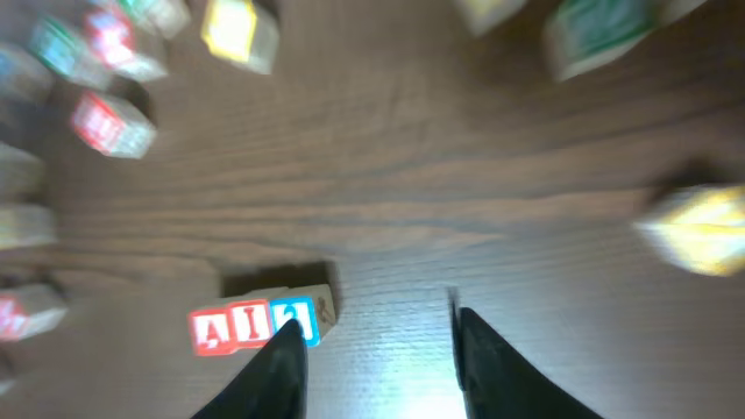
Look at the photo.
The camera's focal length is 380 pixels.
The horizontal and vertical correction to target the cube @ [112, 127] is 18.0 cm left and 1.4 cm up.
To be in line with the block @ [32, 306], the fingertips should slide 27.4 cm left.
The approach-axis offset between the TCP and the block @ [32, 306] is 16.8 cm.
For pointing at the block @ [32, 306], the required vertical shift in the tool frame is down.
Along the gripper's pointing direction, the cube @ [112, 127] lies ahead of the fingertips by 18.7 cm.
